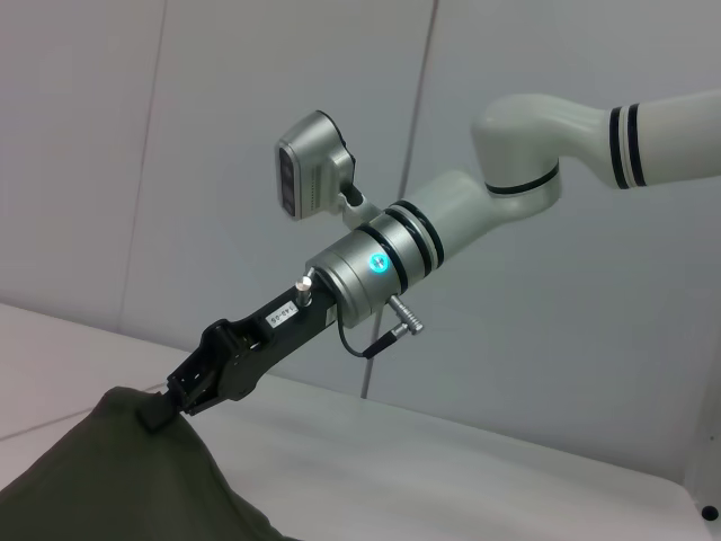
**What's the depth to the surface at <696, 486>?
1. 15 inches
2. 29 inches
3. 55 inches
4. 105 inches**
2

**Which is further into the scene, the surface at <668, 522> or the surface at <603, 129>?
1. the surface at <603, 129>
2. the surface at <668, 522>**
2

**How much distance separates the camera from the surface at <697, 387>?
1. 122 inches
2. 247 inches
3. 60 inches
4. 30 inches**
4

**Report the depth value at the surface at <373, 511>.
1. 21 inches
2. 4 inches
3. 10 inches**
1

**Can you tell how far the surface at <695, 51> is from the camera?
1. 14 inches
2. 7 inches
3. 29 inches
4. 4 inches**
3

